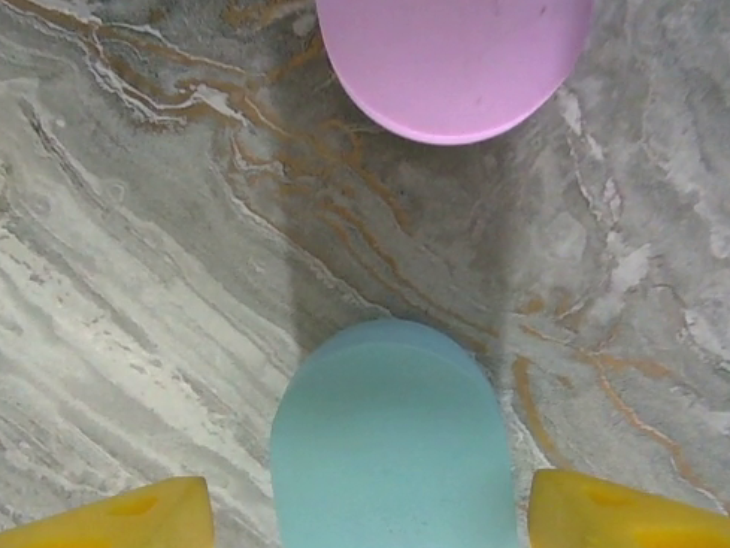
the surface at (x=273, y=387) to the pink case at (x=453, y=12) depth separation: 4.0 cm
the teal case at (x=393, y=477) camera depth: 9.3 cm
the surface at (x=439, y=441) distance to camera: 9.2 cm
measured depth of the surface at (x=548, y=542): 8.5 cm
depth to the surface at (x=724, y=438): 11.4 cm
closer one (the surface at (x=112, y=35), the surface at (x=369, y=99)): the surface at (x=369, y=99)
